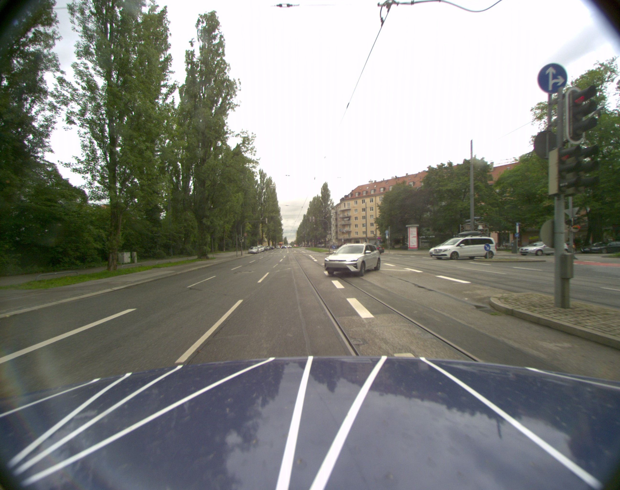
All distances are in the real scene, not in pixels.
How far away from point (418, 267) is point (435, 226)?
105ft

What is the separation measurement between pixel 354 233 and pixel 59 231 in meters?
72.6

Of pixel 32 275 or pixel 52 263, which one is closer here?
pixel 32 275

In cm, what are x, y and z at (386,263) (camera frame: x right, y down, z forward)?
(551, 119, 1600)

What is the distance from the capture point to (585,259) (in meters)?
15.8

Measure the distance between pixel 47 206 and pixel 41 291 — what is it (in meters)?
9.76

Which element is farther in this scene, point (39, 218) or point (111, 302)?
point (39, 218)

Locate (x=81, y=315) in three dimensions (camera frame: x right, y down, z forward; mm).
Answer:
(-6239, 1851, 5922)

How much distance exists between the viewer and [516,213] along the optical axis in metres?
34.1

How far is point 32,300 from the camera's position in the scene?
301 inches

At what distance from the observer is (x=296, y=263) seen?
18.8 metres

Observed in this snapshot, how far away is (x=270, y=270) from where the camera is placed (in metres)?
13.9

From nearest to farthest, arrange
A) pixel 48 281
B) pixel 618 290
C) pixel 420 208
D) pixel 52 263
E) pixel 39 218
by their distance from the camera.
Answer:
pixel 618 290 < pixel 48 281 < pixel 39 218 < pixel 52 263 < pixel 420 208

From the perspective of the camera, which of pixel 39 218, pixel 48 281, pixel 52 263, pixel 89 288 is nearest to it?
pixel 89 288

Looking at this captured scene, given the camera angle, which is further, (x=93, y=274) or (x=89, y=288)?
(x=93, y=274)

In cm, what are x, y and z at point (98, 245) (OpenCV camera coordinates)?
(-1874, -14, 1915)

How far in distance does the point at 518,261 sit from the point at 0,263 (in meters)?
32.6

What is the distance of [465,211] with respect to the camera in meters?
33.3

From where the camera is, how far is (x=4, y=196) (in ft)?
34.9

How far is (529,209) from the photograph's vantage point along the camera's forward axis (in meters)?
34.3

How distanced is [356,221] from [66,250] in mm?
72366

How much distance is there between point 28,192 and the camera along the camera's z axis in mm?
16074

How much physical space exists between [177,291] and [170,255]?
24531 millimetres
